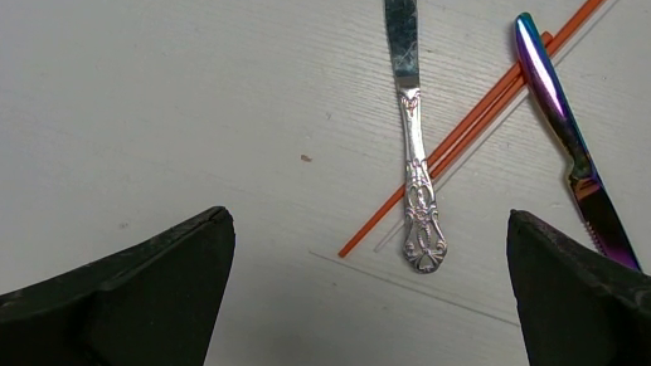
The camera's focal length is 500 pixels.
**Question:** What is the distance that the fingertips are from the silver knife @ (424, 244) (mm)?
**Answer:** approx 157 millimeters

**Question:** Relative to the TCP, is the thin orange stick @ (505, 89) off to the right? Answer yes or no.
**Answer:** yes

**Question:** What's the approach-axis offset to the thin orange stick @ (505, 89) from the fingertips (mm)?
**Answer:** 150 millimeters along the approach axis.

